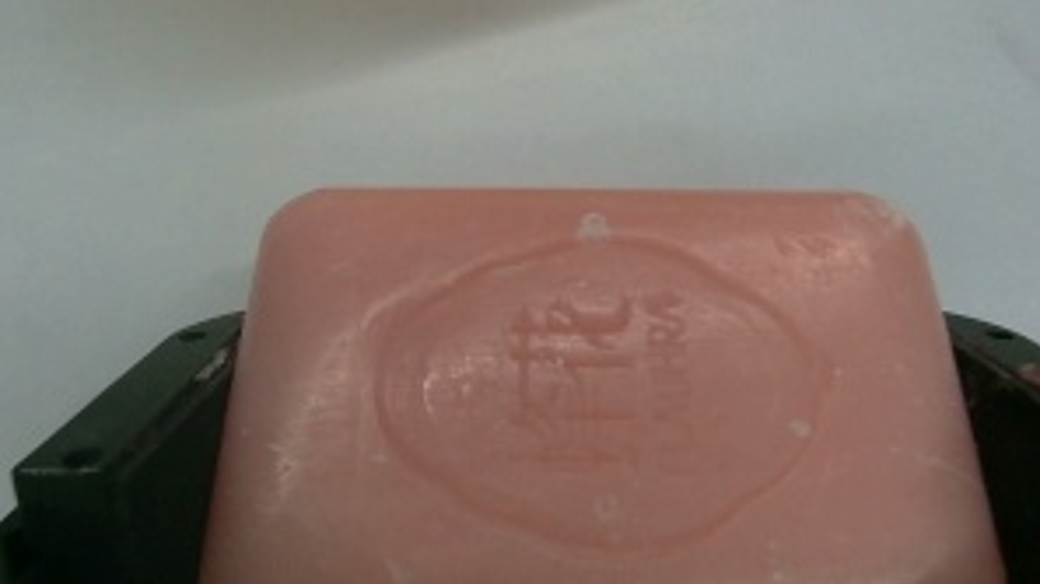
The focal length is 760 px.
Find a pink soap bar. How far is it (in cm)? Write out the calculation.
Location: (597, 463)
Edges: (230, 436), (972, 441)
Apparent span = √((972 - 230)² + (441 - 436)²) = 742 px
True span ≈ 7.2 cm
Distance = focal length · true span / apparent span = 760 · 7.2 / 742 = 7.4 cm
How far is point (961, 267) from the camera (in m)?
0.112
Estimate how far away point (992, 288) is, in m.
0.111
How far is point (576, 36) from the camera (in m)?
0.131
